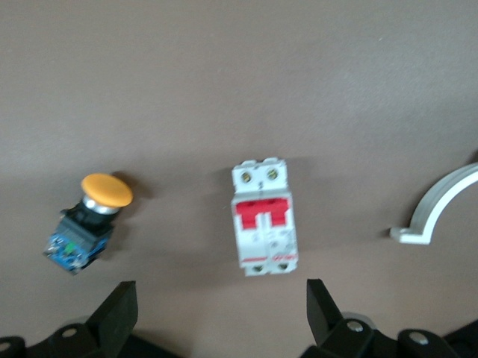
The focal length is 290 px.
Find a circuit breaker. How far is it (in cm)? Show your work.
Location: (263, 218)
Endpoints: (233, 220), (293, 213)
Apparent size = √((293 − 233)² + (220 − 213)²) = 60 px
Actual size ≈ 3.7 cm
Depth = focal length × actual size / apparent size = 290 × 3.7 / 60 = 17.9 cm
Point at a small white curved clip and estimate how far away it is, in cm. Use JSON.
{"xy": [441, 206], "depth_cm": 20.9}
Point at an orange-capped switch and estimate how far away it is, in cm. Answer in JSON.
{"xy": [89, 221], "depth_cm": 22.8}
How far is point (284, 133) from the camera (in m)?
0.233
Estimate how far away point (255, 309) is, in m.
0.257
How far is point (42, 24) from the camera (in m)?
0.238
